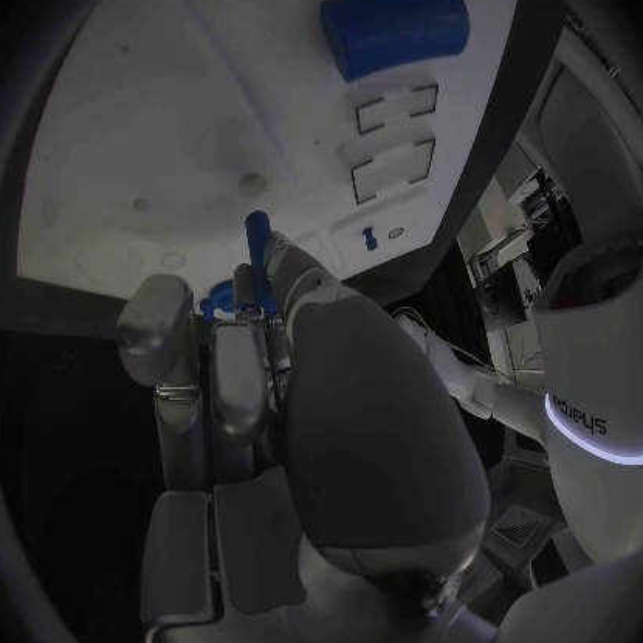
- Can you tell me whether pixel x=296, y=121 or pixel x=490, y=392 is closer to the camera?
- Pixel x=296, y=121.
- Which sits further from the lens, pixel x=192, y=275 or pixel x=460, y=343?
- Pixel x=460, y=343.
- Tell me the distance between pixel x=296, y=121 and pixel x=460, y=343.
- Roughly 1.442 m.
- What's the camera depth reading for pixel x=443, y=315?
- Roughly 1.241 m.
